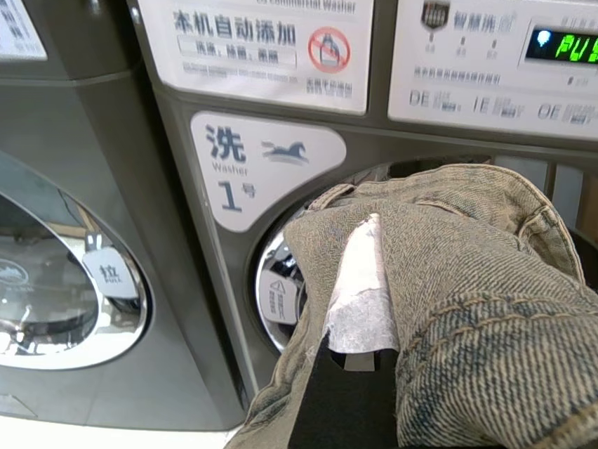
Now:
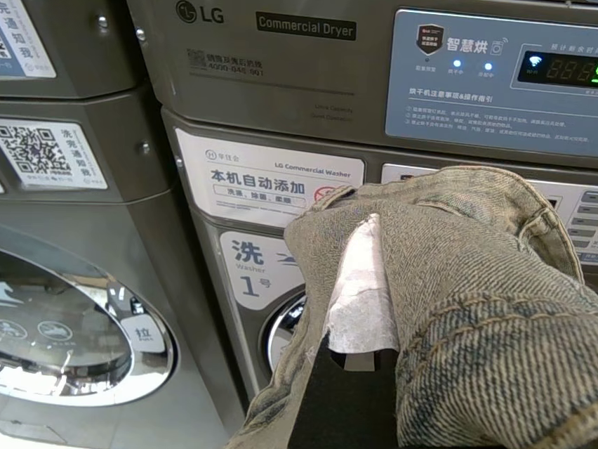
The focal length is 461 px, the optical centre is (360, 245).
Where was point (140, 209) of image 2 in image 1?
[94, 97]
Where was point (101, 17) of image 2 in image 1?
out of view
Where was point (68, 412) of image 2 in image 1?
[34, 378]
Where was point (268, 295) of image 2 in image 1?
[253, 209]
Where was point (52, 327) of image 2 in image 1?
[4, 266]
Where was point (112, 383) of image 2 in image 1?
[76, 341]
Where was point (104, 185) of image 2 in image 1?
[42, 52]
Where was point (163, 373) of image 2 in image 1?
[136, 327]
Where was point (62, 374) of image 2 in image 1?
[17, 332]
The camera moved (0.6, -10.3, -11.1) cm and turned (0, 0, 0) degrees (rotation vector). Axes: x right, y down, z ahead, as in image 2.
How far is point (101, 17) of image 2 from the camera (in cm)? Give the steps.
In image 1: out of view, so can't triangulate
Depth: about 40.4 cm
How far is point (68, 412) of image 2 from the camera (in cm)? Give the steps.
In image 1: (34, 378)
Lens distortion: small
Corrected for the turn = (34, 378) rotated by (0, 0, 0) degrees = (34, 378)
Shift in x = 34 - 68 = -34 px
Pixels from centre = 34 - 360 = -326 px
Depth = (focal length * move right - pixels from centre * move ahead) / shift = (461 * 0.6 - (-326) * (-11.1)) / (-34) = (276.6 - 3618.6) / (-34) = -3342 / (-34) = 98.3 cm
